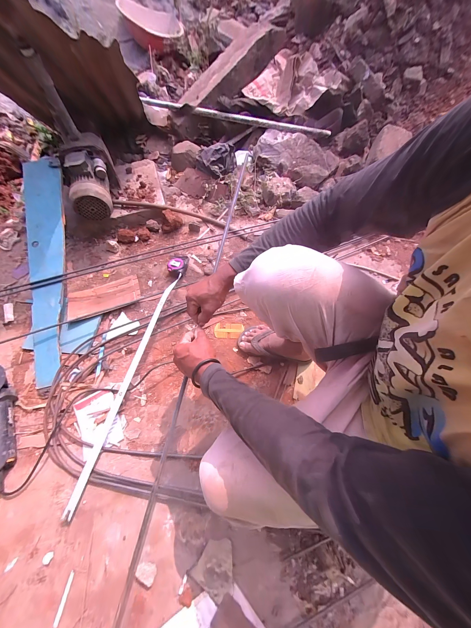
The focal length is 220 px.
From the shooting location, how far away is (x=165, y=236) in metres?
0.927

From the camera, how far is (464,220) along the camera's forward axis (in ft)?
0.609

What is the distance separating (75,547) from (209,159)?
4.437 ft

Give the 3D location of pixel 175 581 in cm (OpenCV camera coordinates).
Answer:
(-13.6, 60.7, 49.0)

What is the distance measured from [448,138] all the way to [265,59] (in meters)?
1.406

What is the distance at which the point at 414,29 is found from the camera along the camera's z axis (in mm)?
901

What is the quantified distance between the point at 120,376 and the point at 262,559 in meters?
0.606

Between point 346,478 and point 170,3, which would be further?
point 170,3

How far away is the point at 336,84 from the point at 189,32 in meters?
1.257

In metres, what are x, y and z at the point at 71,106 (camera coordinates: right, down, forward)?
(-0.665, -0.842, 0.880)

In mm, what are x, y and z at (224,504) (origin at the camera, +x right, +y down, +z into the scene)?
(-19, 315, 358)

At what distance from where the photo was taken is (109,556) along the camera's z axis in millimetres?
510

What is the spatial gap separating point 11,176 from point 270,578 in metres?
1.893

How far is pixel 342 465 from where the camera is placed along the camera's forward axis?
0.224 metres

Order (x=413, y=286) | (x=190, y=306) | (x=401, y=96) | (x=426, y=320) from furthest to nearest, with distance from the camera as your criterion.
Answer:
(x=401, y=96), (x=190, y=306), (x=413, y=286), (x=426, y=320)

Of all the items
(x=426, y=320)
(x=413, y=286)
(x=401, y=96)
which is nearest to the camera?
(x=426, y=320)

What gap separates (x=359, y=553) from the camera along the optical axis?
0.605ft

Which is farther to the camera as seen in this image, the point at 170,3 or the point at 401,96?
the point at 170,3

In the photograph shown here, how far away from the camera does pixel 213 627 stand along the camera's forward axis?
0.458 m

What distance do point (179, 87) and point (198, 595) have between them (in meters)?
2.297

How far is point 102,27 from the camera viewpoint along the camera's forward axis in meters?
1.362

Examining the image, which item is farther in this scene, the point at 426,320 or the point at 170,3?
the point at 170,3

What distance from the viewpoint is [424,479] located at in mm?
185
